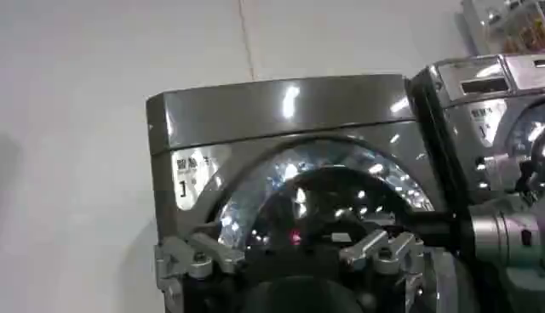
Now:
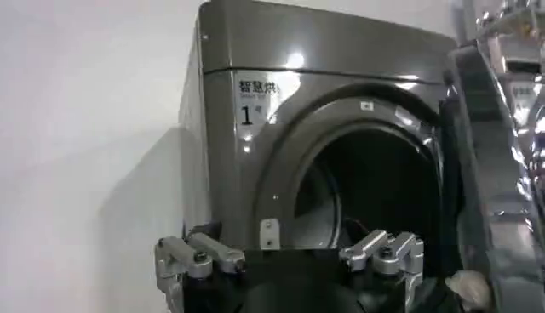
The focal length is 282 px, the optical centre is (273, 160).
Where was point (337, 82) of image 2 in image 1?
[268, 143]
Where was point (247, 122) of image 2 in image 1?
[184, 195]
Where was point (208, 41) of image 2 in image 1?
[152, 129]
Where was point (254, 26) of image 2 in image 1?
[188, 111]
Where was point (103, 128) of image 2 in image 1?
[119, 189]
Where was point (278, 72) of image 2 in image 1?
[211, 146]
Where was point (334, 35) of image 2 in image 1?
[263, 102]
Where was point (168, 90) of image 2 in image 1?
hidden
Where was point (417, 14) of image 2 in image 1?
[414, 29]
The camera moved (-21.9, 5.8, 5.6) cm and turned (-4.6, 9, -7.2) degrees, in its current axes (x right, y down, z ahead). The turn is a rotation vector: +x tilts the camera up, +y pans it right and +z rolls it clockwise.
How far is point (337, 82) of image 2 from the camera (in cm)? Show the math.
Match in image 1: (268, 143)
Lens distortion: small
Without the rotation = (268, 143) rotated by (4.6, -9, 7.2) degrees = (227, 116)
Parallax in x = 227 - 337 = -110 px
Pixels from centre = 227 - 273 = -46 px
Depth = (focal length * move right - pixels from centre * move ahead) / parallax = (282 * (-21.9) - (-46) * 5.6) / (-110) = (-6175.8 - (-257.6)) / (-110) = -5918.2 / (-110) = 53.8 cm
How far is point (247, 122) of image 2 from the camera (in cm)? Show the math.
Match in image 1: (184, 195)
Lens distortion: small
Without the rotation = (184, 195) rotated by (4.6, -9, 7.2) degrees = (130, 159)
Parallax in x = 130 - 247 = -117 px
Pixels from centre = 130 - 273 = -143 px
Depth = (focal length * move right - pixels from centre * move ahead) / parallax = (282 * (-21.9) - (-143) * 5.6) / (-117) = (-6175.8 - (-800.8)) / (-117) = -5375 / (-117) = 45.9 cm
